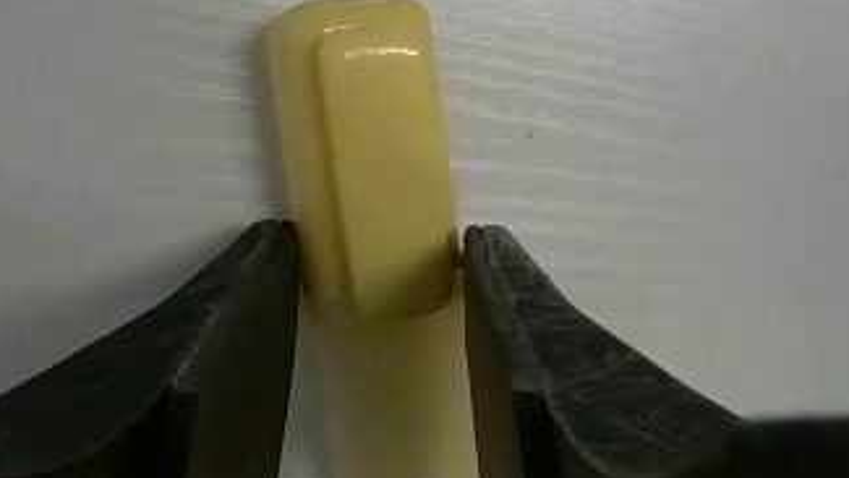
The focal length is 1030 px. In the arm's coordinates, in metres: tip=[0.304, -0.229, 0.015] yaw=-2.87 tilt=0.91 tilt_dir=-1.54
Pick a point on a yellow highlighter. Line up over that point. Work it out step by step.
Yellow highlighter: at (369, 131)
Where the gripper would land: (374, 243)
Offset right in the image ≈ -0.003 m
Offset up in the image ≈ 0.016 m
Image right, in the arm's axes = (cos(yaw), sin(yaw)) = (cos(-2.87), sin(-2.87)) = (-0.963, -0.268)
Image up, in the arm's axes = (-sin(yaw), cos(yaw)) = (0.268, -0.963)
Move = offset right · image right + offset up · image up = -0.003 · (-0.963, -0.268) + 0.016 · (0.268, -0.963) = (0.007, -0.015) m
Goal = tip + move = (0.304, -0.229) + (0.007, -0.015) = (0.311, -0.244) m
Length of the move = √(0.007² + (-0.015)²) = 0.017 m
Lined up already (within 0.02 m)? 0.017 < 0.02, so yes
